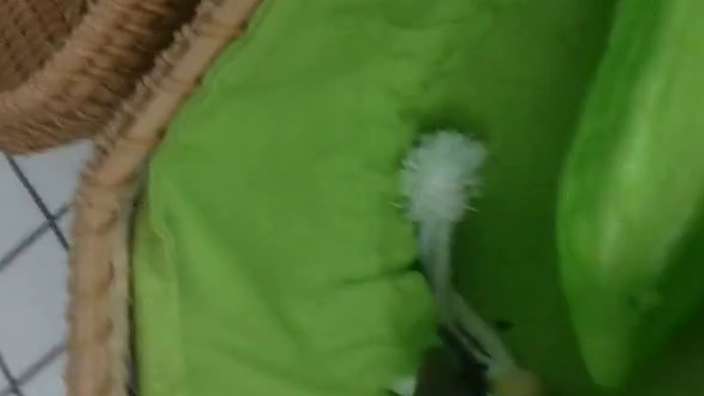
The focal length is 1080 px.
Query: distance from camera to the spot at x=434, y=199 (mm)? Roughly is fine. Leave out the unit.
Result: 293
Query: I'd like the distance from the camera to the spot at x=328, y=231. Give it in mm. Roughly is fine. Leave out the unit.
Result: 282
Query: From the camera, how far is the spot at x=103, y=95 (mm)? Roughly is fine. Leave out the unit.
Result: 307
